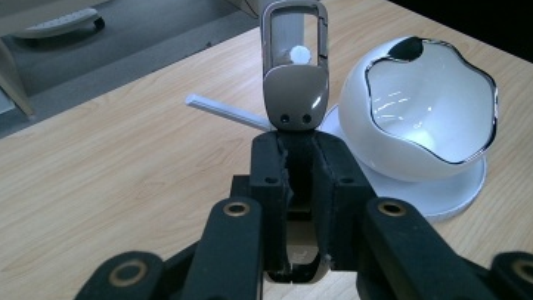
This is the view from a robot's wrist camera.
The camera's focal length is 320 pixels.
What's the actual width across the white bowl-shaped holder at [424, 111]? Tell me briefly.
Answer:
The white bowl-shaped holder at [424, 111]: about 13.7cm.
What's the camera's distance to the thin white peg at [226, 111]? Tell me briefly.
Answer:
18.3cm.
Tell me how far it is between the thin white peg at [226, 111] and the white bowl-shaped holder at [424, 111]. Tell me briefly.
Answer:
Close to 24.1cm.
